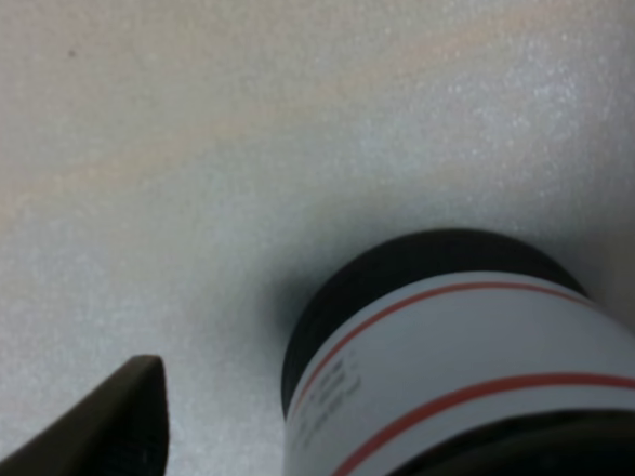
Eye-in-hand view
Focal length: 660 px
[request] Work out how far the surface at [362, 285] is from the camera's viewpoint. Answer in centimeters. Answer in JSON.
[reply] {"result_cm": 15.4}
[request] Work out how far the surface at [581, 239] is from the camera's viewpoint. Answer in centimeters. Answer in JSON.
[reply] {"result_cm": 16.0}
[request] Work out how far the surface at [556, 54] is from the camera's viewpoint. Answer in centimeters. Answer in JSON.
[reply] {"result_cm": 14.7}
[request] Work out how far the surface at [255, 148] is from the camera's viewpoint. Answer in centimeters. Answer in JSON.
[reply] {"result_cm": 15.6}
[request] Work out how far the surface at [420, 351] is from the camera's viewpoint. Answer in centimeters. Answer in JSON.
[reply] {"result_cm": 11.7}
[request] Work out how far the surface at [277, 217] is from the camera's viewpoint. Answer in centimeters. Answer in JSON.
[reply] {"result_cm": 16.1}
